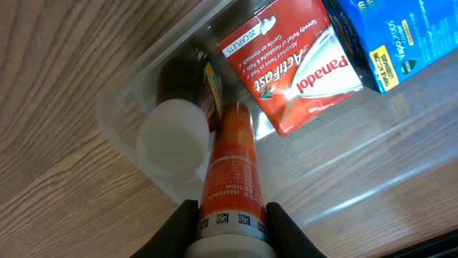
Confirm or deny: the white cap at <174, 132> is wider than 6.5 centimetres.
A) No
B) Yes
=> A) No
How far does the white cap at <174, 132> lie from the point of view of this shot?
A) 9.5 centimetres
B) 13.6 centimetres
=> A) 9.5 centimetres
